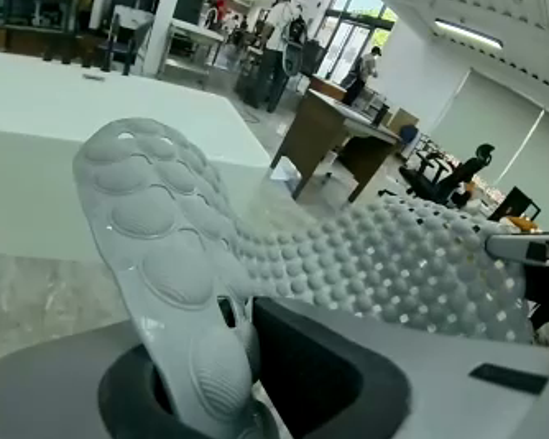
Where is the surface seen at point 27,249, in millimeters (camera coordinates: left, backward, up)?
(912, -677, -156)

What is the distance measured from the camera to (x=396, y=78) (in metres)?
4.81

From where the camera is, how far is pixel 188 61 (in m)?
3.01

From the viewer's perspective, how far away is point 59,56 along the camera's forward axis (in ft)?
6.20

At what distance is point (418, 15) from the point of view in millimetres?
3636

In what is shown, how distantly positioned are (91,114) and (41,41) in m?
2.90

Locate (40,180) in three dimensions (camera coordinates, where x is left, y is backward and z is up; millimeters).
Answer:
(674, -529, 87)

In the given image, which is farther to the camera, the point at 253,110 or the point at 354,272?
the point at 253,110

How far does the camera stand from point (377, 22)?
4348 mm

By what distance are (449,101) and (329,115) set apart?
178.16 inches

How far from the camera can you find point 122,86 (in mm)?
871

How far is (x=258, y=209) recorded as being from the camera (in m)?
1.65

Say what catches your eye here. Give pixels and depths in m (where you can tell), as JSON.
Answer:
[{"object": "mat", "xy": [186, 300]}, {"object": "tub", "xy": [46, 142], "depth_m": 0.468}]

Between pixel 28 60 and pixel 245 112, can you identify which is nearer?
pixel 28 60

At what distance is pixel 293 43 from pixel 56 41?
9.869 ft

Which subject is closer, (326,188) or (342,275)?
(342,275)

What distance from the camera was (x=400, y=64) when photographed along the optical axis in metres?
4.67

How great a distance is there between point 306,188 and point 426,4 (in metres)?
3.73
